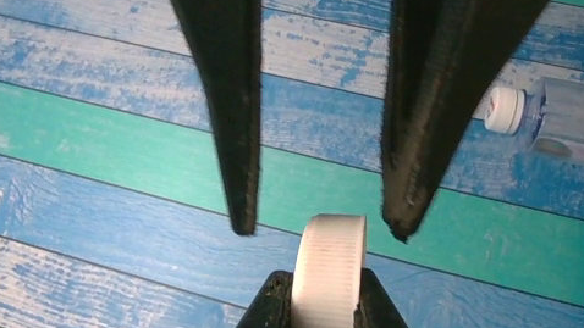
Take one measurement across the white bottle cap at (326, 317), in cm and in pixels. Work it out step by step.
True span ≈ 1.0 cm
Edges: (291, 315), (354, 319)
Apparent span = √((354 − 291)² + (319 − 315)²) = 63 px
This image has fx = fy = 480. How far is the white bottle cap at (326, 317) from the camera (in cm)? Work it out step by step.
Distance = focal length × true span / apparent span = 480 × 1.0 / 63 = 7.6 cm
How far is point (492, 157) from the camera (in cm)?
57.5
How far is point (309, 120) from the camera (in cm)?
60.5
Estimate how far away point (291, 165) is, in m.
0.588
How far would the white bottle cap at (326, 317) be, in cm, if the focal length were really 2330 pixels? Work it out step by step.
Distance = focal length × true span / apparent span = 2330 × 1.0 / 63 = 37.0 cm
